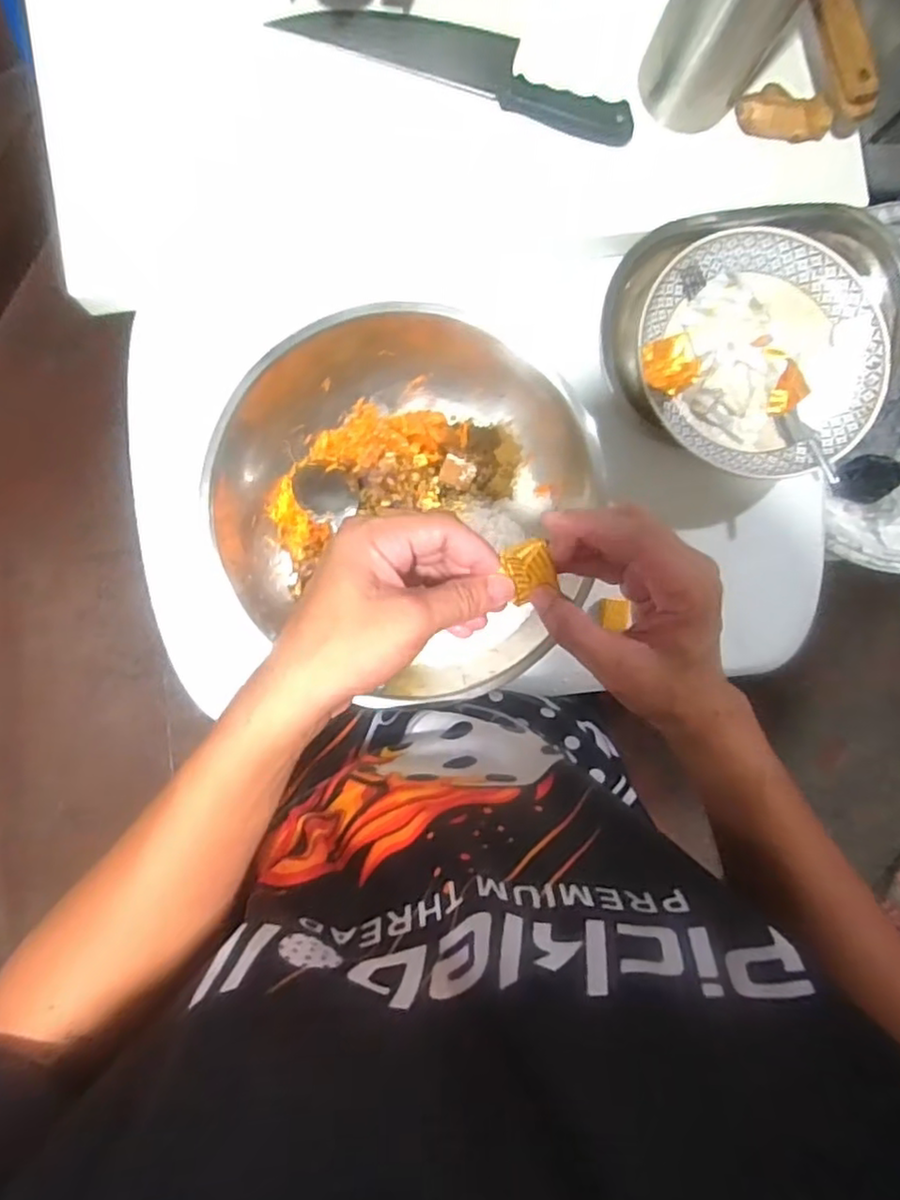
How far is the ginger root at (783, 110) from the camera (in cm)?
56.8
